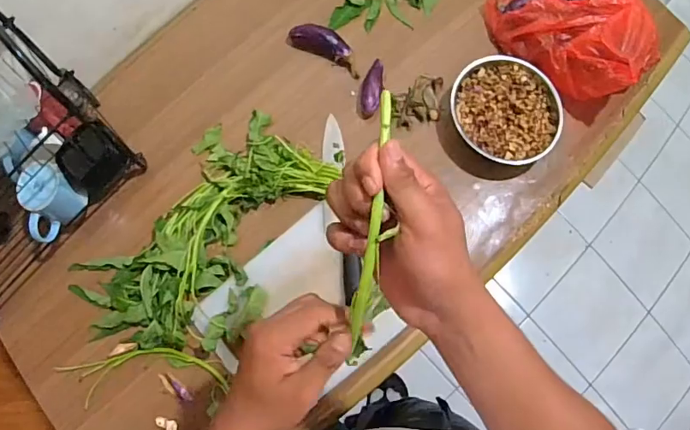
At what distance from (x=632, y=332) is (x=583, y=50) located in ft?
3.41

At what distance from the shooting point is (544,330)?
1.46 meters

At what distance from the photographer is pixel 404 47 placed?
0.88 meters

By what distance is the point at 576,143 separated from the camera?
0.80m

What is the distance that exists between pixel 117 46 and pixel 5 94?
0.961 feet

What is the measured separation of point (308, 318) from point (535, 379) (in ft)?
0.60

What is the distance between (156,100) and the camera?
88.6 cm

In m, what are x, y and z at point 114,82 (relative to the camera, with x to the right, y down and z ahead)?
(-0.431, -0.254, 0.907)

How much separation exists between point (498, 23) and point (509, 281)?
86.1 cm

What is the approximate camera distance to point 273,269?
30.78 inches

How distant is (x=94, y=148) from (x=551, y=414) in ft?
2.38

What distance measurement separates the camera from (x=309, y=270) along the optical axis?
777 mm

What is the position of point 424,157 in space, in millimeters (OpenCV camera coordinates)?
(129, -93, 845)

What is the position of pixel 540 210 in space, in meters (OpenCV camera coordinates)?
(0.314, -0.007, 0.804)

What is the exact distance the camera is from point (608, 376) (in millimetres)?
1404

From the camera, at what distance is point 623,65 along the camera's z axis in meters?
0.70

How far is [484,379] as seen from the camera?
1.229ft
